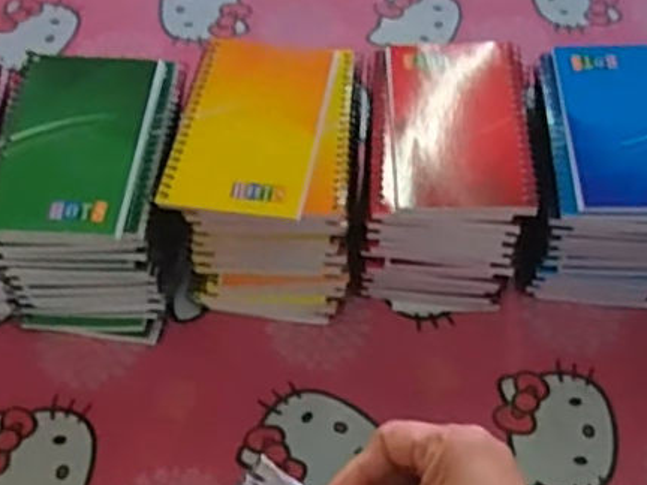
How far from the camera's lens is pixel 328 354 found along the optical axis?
0.54 meters

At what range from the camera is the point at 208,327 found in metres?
0.56

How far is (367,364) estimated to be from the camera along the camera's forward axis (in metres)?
0.54

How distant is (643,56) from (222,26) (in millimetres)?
348

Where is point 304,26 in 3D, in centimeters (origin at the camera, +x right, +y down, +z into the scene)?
(-1.4, -18.1, 71.2)

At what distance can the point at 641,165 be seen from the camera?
488mm

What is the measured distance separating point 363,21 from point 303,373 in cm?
32.4

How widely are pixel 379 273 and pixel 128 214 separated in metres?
0.16

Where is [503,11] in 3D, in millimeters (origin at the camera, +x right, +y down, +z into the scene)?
(155, -198, 714)

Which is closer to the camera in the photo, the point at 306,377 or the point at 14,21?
the point at 306,377

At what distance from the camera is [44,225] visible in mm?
469

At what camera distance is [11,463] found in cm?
51.4

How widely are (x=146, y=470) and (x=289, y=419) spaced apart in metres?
0.09

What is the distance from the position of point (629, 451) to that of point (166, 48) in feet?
1.55

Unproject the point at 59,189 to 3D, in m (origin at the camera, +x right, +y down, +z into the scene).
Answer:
(-0.144, -0.029, 0.475)

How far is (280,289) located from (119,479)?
0.488 ft

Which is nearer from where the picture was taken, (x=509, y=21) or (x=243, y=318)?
(x=243, y=318)

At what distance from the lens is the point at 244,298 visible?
543 mm

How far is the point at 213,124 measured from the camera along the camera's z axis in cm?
51.3

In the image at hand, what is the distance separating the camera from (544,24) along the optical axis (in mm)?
708
